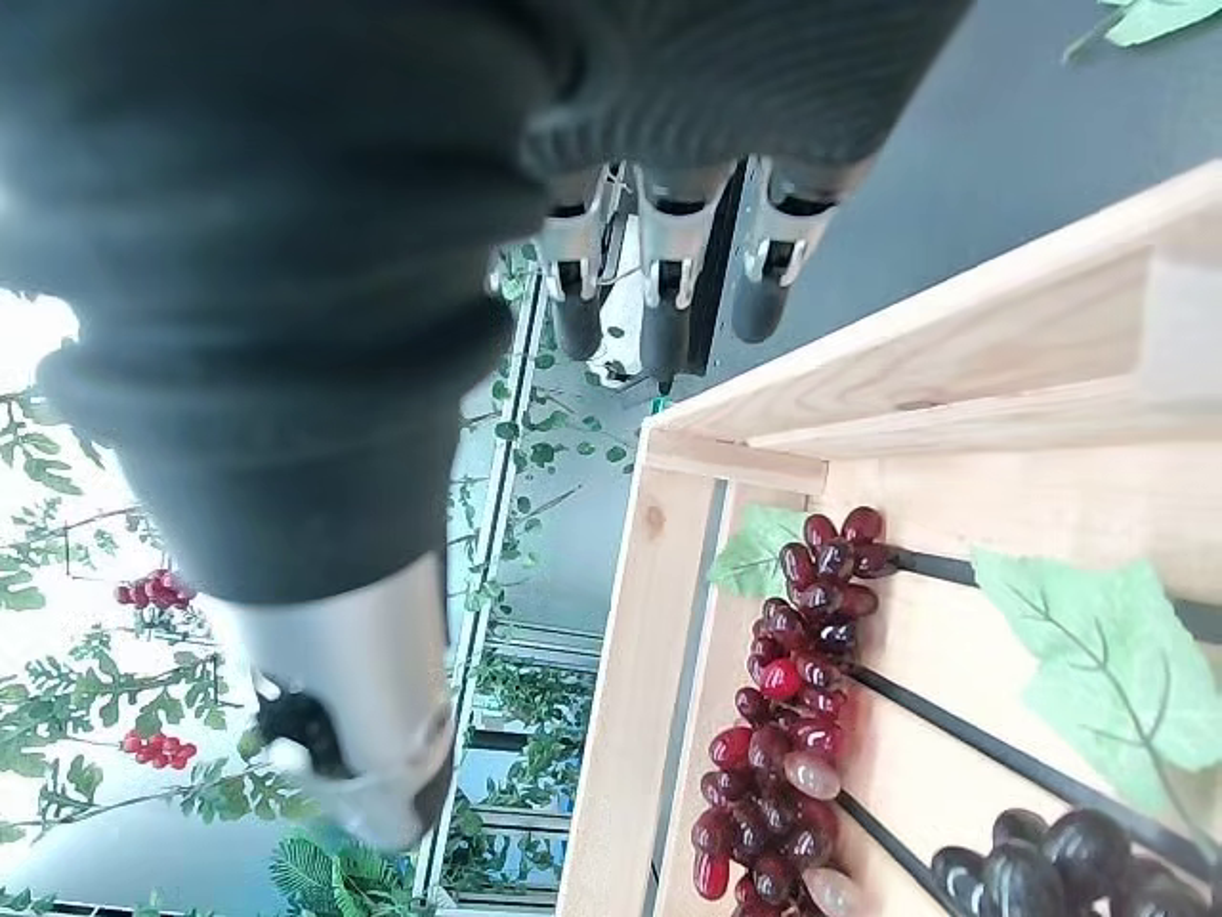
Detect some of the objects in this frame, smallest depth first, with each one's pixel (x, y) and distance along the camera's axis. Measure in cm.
red grape bunch: [1083, 860]; 15.9 cm
wooden crate: [1060, 394]; 16.8 cm
green leaf: [1119, 677]; 19.7 cm
red berry cluster: [770, 791]; 32.9 cm
green leaf: [747, 564]; 41.7 cm
green leaf: [84, 778]; 102.4 cm
red berry cluster: [159, 751]; 104.6 cm

